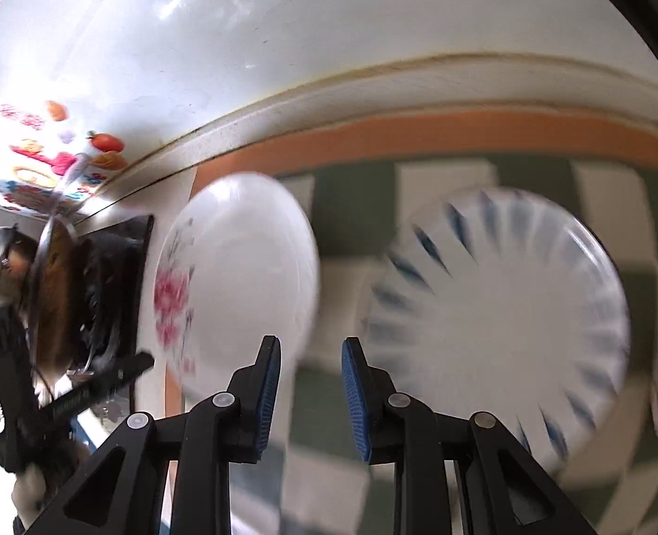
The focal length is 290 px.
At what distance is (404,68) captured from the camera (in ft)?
0.56

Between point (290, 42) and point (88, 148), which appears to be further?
point (88, 148)

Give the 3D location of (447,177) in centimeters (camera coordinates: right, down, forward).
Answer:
(8.7, -6.5, 19.0)

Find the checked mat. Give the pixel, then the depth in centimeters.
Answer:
[326,482], 18.1 centimeters

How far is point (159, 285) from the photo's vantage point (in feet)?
0.89

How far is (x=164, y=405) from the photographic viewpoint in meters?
0.28

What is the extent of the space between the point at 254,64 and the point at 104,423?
59.3 centimetres

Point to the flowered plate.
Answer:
(242, 272)

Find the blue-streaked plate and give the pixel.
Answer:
(503,319)

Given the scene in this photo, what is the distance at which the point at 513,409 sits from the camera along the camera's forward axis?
141 millimetres

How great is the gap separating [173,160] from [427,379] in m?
0.36

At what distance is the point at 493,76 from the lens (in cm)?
15.1

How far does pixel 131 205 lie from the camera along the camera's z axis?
1.302 feet

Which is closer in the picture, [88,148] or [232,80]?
[232,80]

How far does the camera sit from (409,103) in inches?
8.07

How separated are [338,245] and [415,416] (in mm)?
162

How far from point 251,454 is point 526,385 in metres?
0.17

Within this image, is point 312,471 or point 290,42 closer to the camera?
point 290,42

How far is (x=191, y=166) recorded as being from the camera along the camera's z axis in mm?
327

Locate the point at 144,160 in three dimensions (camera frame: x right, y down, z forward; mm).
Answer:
(-245, -145, 308)
